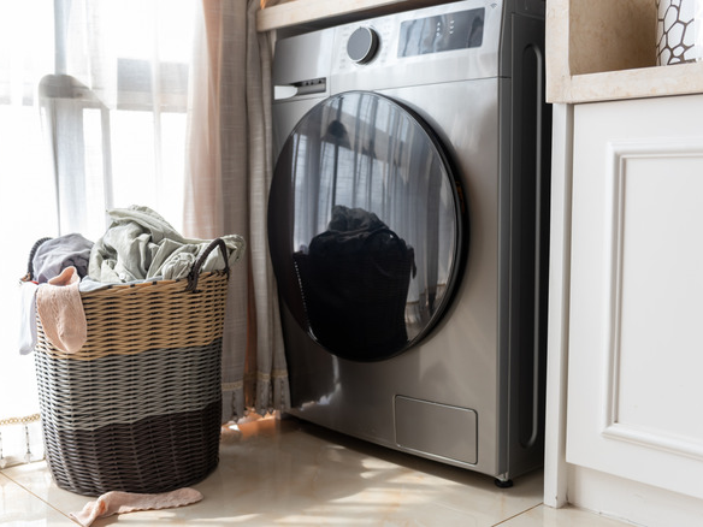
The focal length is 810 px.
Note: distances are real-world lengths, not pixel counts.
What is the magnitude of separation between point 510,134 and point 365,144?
30 cm

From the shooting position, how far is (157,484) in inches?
61.4

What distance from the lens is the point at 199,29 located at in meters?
1.84

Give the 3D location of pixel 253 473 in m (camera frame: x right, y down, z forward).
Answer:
(-0.20, 0.44, 1.69)

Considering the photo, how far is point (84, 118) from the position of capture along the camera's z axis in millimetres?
1728

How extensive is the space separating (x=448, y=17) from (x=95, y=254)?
2.66ft

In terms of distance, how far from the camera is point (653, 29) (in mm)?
1587

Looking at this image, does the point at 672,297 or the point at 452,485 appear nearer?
the point at 672,297

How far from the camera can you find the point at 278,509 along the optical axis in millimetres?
1502

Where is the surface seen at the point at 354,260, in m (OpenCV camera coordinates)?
(0.01, -0.01, 1.69)

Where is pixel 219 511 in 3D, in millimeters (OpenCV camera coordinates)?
(-244, 460, 1490)

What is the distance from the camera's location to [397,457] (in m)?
1.77

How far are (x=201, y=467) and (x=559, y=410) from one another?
0.71 metres

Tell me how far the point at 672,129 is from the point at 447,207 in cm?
41

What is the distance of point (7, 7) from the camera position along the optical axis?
62.8 inches

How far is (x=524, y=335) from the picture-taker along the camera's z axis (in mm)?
1566

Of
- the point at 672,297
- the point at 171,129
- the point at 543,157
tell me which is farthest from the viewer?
the point at 171,129

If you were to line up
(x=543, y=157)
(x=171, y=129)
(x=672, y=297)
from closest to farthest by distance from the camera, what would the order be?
(x=672, y=297)
(x=543, y=157)
(x=171, y=129)

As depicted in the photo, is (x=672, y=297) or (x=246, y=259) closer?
(x=672, y=297)

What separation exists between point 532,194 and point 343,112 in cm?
42

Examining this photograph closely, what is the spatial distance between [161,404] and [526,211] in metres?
0.79

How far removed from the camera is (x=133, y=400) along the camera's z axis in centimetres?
151
